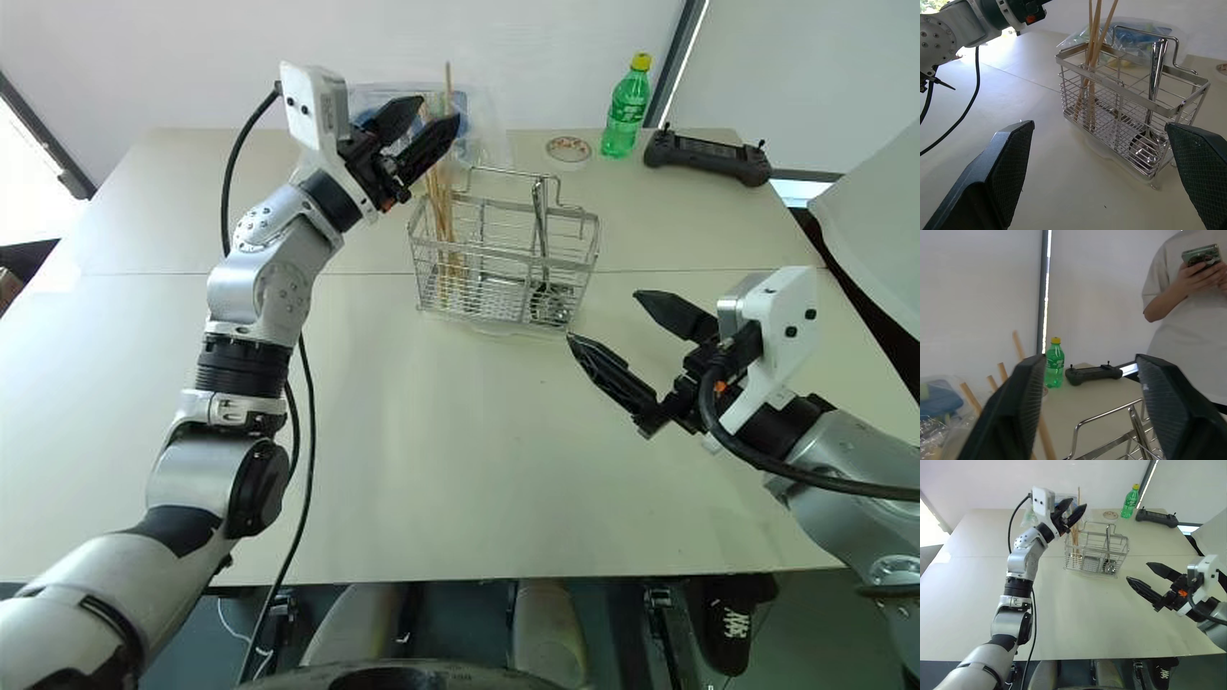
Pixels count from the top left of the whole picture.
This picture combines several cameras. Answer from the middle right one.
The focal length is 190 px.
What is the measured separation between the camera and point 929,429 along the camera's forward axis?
1.003 feet

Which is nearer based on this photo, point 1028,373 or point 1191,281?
point 1028,373

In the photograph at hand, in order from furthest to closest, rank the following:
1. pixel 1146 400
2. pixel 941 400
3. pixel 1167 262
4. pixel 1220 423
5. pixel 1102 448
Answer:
1. pixel 1167 262
2. pixel 941 400
3. pixel 1102 448
4. pixel 1146 400
5. pixel 1220 423

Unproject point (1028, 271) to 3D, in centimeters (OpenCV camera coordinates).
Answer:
(-19.9, -32.9, 83.4)

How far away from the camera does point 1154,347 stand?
2.591 feet

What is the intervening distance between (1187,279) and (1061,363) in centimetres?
46.6

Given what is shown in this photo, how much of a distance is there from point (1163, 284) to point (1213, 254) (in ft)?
0.969

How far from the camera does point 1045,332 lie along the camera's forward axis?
98.8cm

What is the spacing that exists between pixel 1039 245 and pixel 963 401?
727mm

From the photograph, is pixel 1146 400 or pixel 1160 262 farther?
pixel 1160 262

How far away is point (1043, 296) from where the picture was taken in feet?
2.997

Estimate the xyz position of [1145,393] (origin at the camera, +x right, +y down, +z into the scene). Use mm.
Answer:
(35, 24, 92)

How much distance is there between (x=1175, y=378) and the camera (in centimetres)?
7.1

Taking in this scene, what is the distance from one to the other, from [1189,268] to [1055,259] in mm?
581

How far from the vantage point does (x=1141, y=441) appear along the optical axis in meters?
0.209

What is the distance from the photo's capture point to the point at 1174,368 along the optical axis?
0.076 meters

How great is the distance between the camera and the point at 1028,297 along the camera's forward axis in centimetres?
87.1

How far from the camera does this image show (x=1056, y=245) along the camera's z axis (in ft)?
2.866

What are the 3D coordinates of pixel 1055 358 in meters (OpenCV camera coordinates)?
(-0.058, 0.044, 0.618)

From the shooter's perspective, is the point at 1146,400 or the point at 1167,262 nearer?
the point at 1146,400

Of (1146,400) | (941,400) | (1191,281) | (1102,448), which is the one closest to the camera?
(1146,400)

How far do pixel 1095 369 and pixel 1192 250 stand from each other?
0.497 m

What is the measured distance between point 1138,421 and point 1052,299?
32.68 inches
